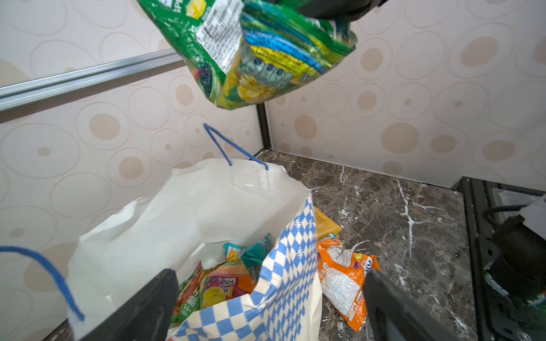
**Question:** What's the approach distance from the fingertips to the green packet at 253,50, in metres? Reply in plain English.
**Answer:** Along where the gripper points, the separation between its tips and the green packet at 253,50 is 0.046 metres.

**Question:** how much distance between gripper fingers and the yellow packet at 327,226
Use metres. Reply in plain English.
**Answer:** Distance from the fingertips to the yellow packet at 327,226: 0.421 metres.

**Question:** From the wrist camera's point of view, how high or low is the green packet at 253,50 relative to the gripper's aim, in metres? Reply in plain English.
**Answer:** The up/down move of the end effector in its own frame that lines it up with the green packet at 253,50 is 0.095 metres up.

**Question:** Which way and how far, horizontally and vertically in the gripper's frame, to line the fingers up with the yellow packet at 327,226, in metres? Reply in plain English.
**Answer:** In the gripper frame, pointing the fingers straight at the yellow packet at 327,226 calls for a shift of 0.142 metres right and 0.249 metres down.

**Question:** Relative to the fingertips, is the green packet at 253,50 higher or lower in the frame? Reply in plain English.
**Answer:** The green packet at 253,50 is higher in the frame.

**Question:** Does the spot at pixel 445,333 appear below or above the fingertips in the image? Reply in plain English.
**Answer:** In the image, the spot at pixel 445,333 is below the fingertips.

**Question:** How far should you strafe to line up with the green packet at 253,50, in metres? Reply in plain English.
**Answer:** Measured sideways from the fingers, the position of the green packet at 253,50 is 0.009 metres left.

